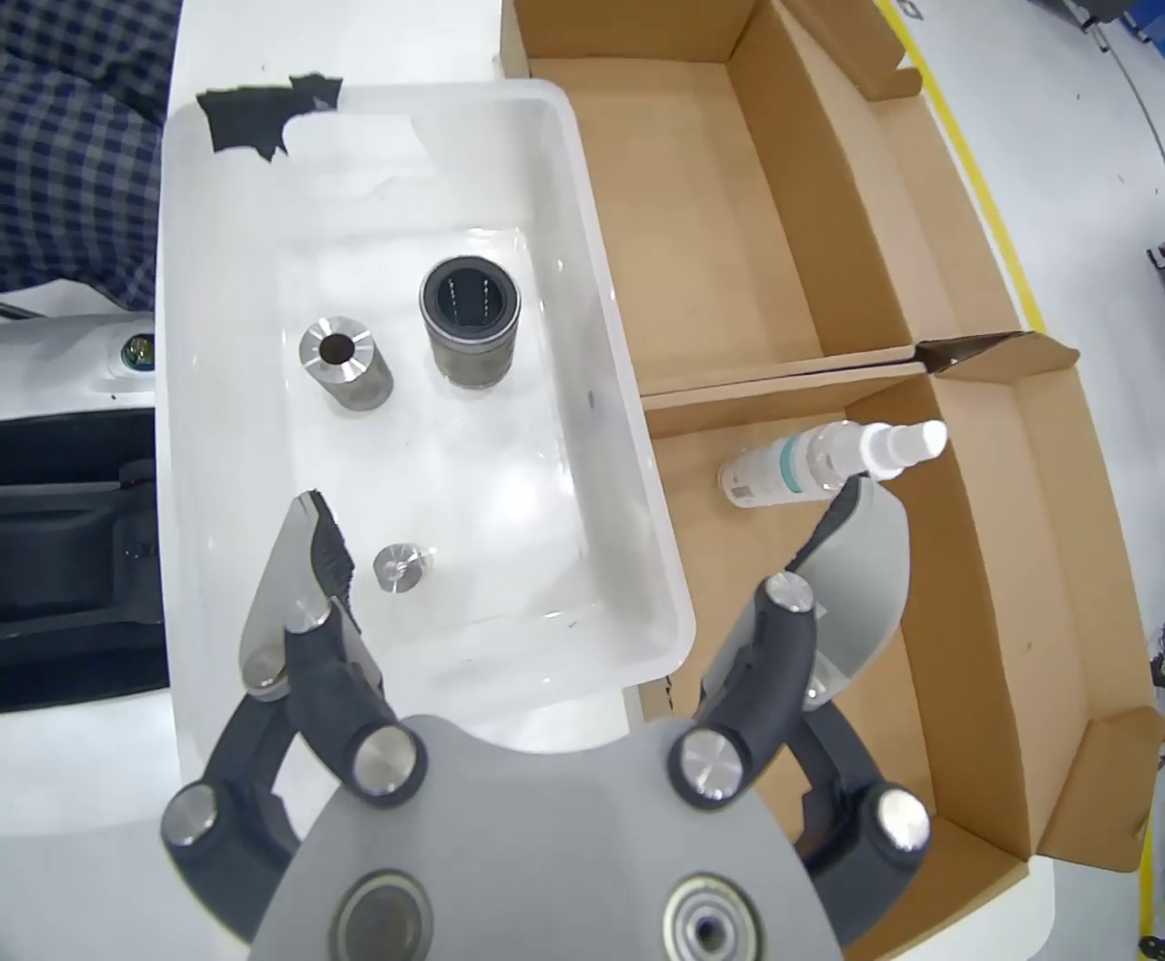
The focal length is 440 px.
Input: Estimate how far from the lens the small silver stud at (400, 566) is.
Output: 21.7 cm.
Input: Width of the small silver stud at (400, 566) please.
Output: 2.6 cm.
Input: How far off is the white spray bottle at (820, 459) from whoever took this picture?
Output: 20.8 cm.
